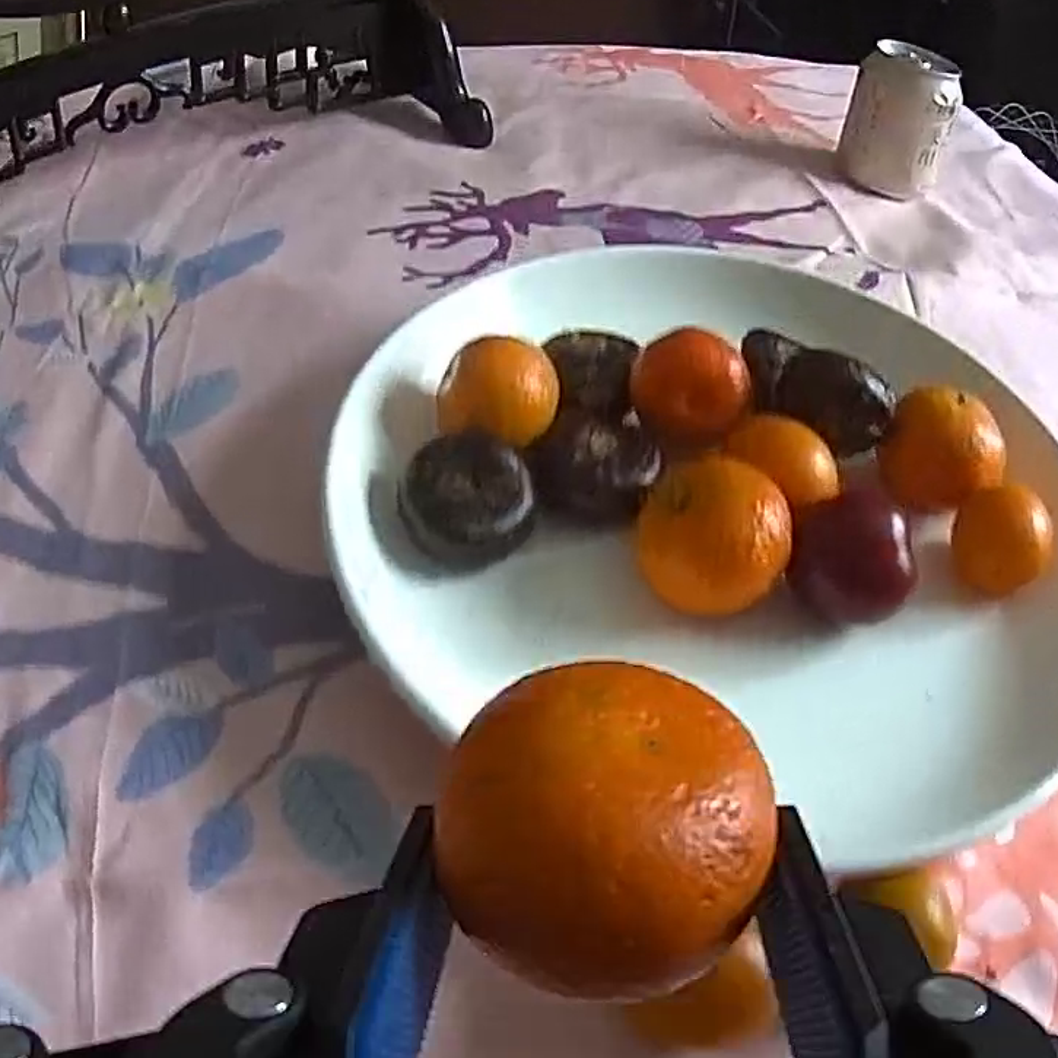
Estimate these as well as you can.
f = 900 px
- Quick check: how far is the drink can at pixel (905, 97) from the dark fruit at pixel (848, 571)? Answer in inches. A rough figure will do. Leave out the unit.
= 14
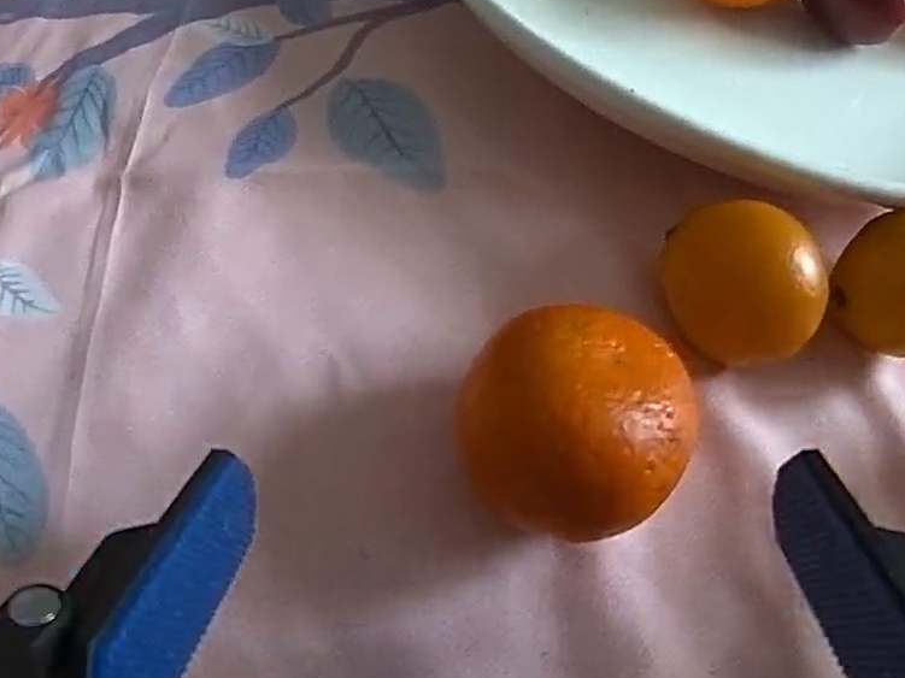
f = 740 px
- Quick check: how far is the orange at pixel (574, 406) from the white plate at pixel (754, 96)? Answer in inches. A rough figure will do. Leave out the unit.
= 5
